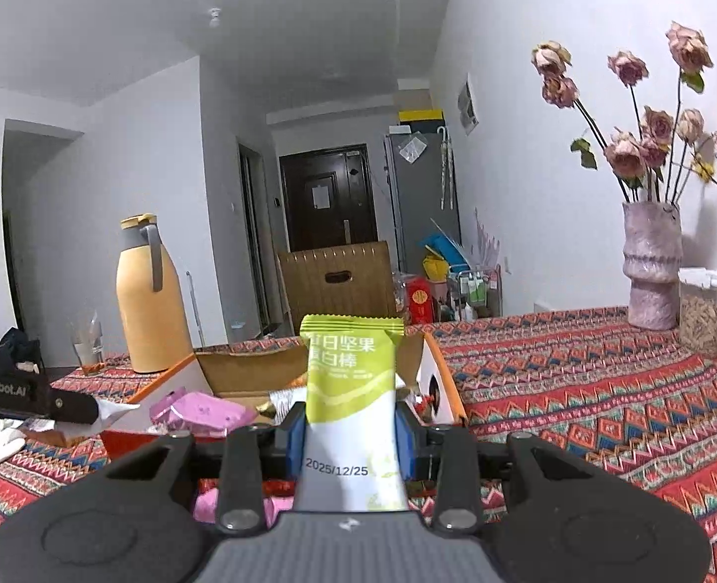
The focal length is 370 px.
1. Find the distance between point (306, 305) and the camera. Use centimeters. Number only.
126.1
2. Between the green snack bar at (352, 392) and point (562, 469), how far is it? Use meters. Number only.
0.086
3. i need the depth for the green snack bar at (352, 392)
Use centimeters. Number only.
13.9
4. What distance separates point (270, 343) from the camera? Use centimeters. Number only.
73.0
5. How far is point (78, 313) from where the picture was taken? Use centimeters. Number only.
290.1
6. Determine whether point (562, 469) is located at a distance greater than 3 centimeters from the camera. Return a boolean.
true
